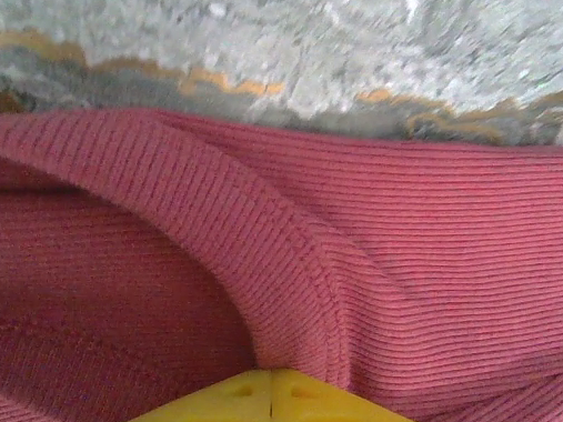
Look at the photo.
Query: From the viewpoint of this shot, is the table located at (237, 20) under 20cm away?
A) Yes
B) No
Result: A
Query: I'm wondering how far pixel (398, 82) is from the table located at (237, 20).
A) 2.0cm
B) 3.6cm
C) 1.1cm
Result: B
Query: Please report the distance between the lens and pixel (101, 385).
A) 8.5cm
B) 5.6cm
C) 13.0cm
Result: A
